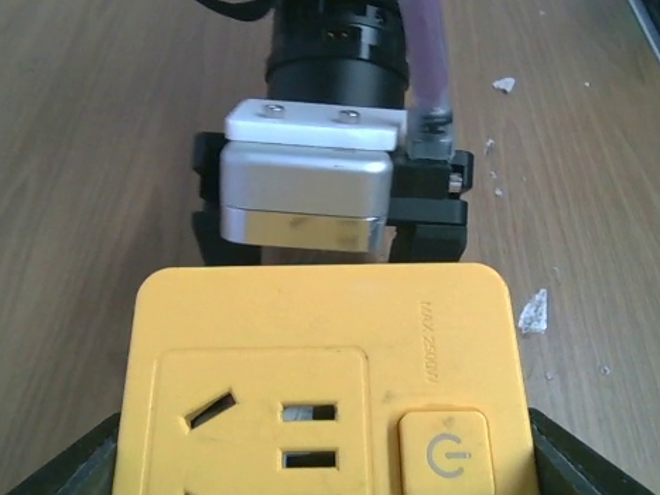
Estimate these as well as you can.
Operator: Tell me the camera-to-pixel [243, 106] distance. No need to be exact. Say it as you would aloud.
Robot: One hundred fifty-one millimetres
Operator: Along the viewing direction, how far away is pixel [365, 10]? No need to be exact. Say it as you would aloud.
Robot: Two hundred four millimetres
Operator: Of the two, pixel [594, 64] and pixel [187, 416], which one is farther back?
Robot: Pixel [594, 64]
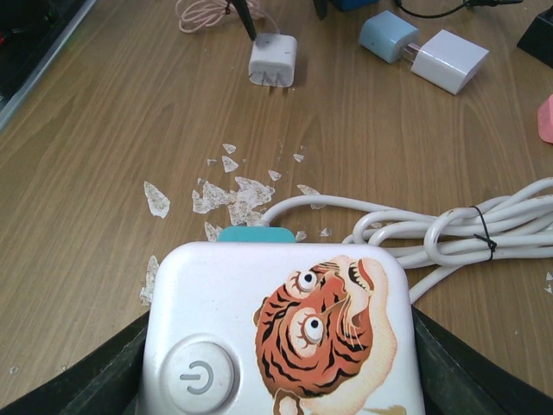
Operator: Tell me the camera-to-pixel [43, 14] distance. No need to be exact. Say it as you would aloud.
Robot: Three hundred thirty-nine millimetres
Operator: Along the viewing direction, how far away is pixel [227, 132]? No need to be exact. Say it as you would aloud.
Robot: Two hundred ninety-three millimetres
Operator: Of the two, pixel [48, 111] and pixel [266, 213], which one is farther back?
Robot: Pixel [48, 111]
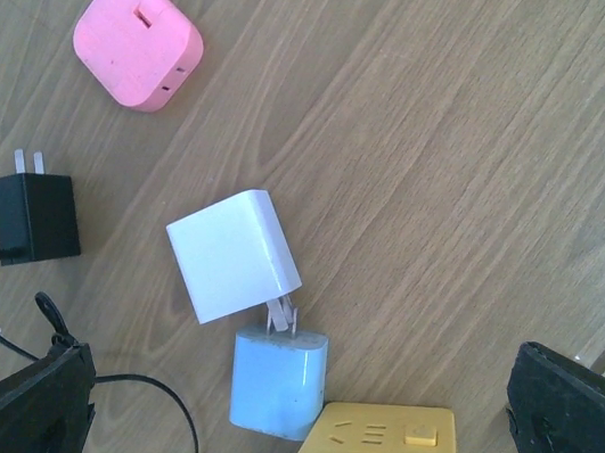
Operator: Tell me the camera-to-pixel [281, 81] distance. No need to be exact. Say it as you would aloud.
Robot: Two hundred twenty-three millimetres
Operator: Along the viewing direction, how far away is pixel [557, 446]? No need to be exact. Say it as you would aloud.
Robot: Eighty-three millimetres
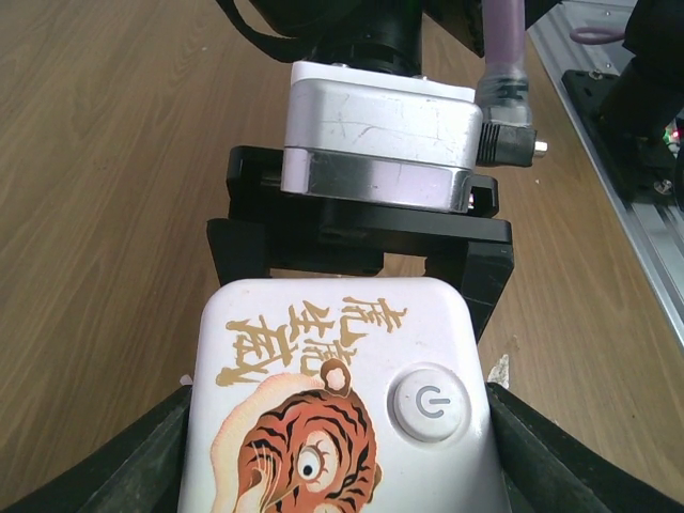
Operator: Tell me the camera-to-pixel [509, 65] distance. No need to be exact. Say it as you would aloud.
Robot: Ninety-five millimetres
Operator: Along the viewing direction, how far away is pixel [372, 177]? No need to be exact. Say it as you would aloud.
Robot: Eighty-six millimetres
